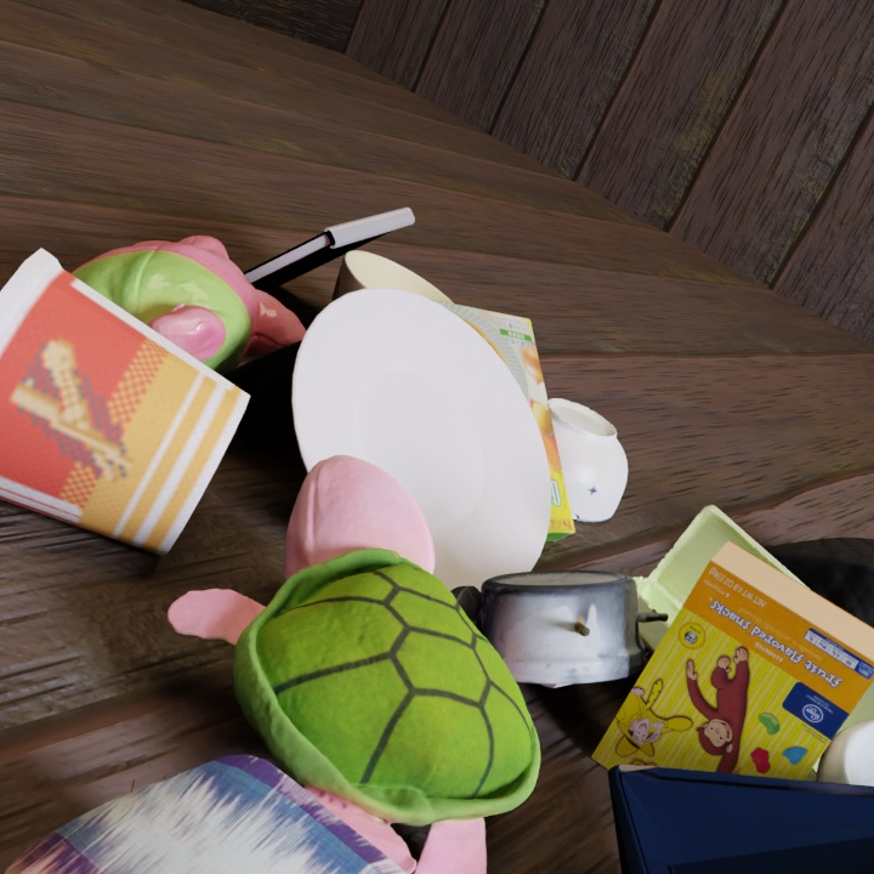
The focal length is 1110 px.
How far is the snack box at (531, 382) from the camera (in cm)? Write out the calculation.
Endpoints: (460, 304), (568, 536)
Physical span ~ 17.6 cm
Apparent span = sqrt((568 - 460)**2 + (536 - 304)**2) = 256 px
Distance = focal length * physical span / apparent span = 1110 * 17.6 / 256 = 76.3 cm
